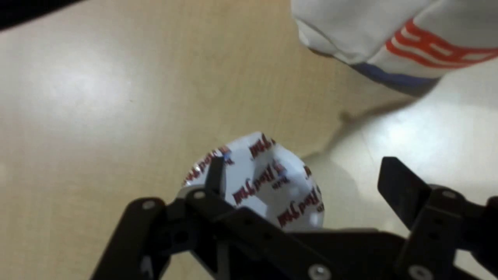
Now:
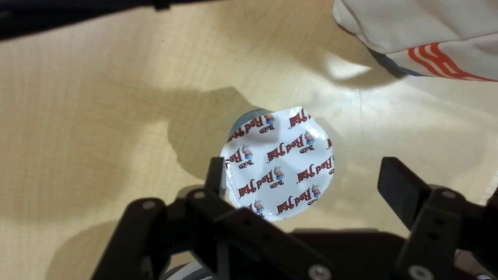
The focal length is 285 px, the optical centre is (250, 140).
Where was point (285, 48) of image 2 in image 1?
[256, 84]
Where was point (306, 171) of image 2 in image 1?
[288, 211]
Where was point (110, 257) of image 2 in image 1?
on the gripper
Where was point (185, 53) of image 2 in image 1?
[153, 109]
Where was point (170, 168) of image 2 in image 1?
hidden
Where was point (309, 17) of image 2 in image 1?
[274, 49]
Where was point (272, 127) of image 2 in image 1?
[231, 162]
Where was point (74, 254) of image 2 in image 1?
out of view
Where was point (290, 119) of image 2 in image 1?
[250, 148]
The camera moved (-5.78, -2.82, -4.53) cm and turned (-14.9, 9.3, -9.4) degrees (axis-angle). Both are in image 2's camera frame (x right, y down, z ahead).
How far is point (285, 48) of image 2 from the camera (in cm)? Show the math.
Match in image 1: (256, 84)
Lens distortion: small
Without the rotation = (256, 84) rotated by (14.9, -9.3, 9.4) degrees = (224, -2)
Disparity in x = 224 - 285 = -61 px
Pixels from centre = 224 - 250 = -26 px
Depth = (focal length · move right - pixels from centre · move ahead) / disparity = (285 · (-5.78) - (-26) · (-4.53)) / (-61) = (-1647.3 - 117.78) / (-61) = -1765.08 / (-61) = 28.9 cm
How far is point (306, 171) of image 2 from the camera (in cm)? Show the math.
Match in image 1: (288, 211)
Lens distortion: small
Without the rotation = (288, 211) rotated by (14.9, -9.3, 9.4) degrees = (235, 137)
Disparity in x = 235 - 306 = -71 px
Pixels from centre = 235 - 250 = -15 px
Depth = (focal length · move right - pixels from centre · move ahead) / disparity = (285 · (-5.78) - (-15) · (-4.53)) / (-71) = (-1647.3 - 67.95) / (-71) = -1715.25 / (-71) = 24.2 cm
